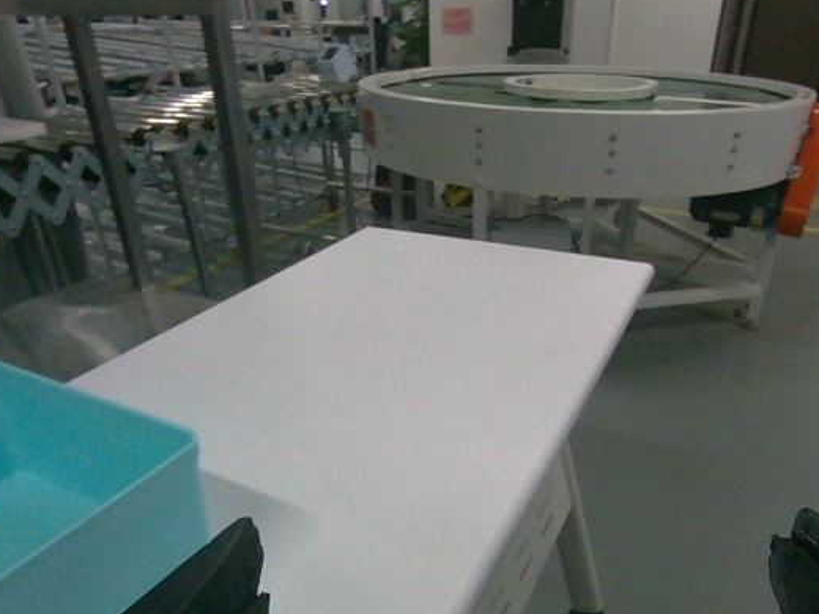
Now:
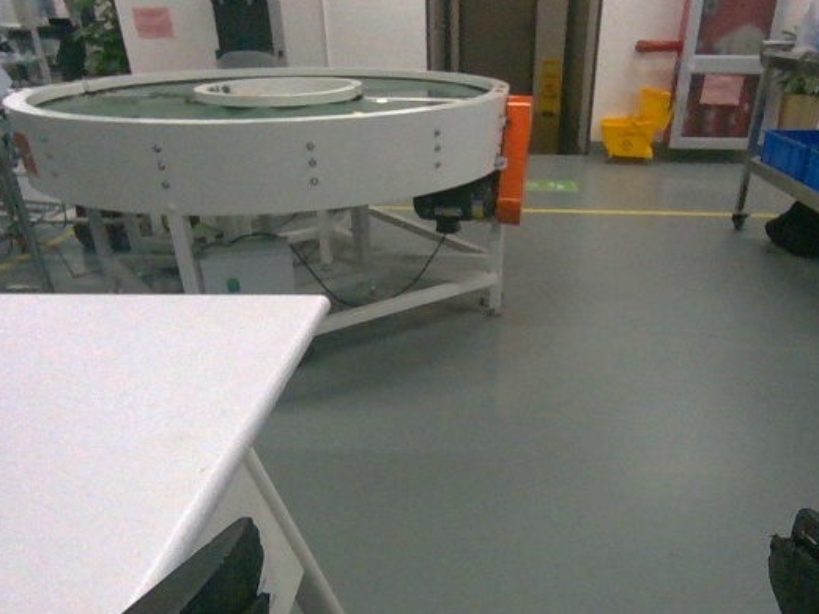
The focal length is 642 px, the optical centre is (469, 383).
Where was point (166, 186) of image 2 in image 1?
[479, 163]
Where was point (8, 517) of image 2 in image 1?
[434, 381]
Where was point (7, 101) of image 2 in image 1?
[361, 84]
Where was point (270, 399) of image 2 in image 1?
[612, 338]
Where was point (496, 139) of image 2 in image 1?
[794, 147]
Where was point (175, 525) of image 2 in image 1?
[558, 411]
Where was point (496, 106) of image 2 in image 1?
[801, 112]
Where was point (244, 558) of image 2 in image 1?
on the gripper
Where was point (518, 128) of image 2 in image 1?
out of view
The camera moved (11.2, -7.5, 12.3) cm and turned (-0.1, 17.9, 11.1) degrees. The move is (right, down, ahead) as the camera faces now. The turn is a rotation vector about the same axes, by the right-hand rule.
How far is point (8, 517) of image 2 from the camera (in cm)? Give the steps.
Match in image 1: (434, 381)
Lens distortion: small
Without the rotation = (434, 381) rotated by (0.1, -17.9, -11.1) degrees = (224, 407)
Parallax in x = 224 - 8 = 216 px
Pixels from centre = 224 - 469 = -245 px
Depth = (focal length * move right - pixels from centre * move ahead) / parallax = (642 * 11.2 - (-245) * 12.3) / 216 = (7190.4 - (-3013.5)) / 216 = 10203.9 / 216 = 47.2 cm
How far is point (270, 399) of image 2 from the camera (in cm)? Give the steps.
Match in image 1: (612, 338)
Lens distortion: small
Without the rotation = (612, 338) rotated by (0.1, -17.9, -11.1) degrees = (399, 331)
Parallax in x = 399 - 270 = 129 px
Pixels from centre = 399 - 469 = -70 px
Depth = (focal length * move right - pixels from centre * move ahead) / parallax = (642 * 11.2 - (-70) * 12.3) / 129 = (7190.4 - (-861)) / 129 = 8051.4 / 129 = 62.4 cm
